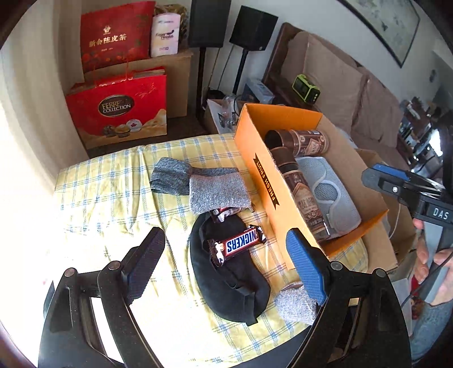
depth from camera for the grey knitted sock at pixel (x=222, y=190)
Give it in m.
0.248 m from the camera.
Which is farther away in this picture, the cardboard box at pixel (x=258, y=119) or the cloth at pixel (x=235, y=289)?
The cardboard box is the farther one.
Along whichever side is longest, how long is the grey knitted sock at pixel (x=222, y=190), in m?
It measures roughly 0.082 m.
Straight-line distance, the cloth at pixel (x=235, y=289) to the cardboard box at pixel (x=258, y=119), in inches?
approx 12.4 in
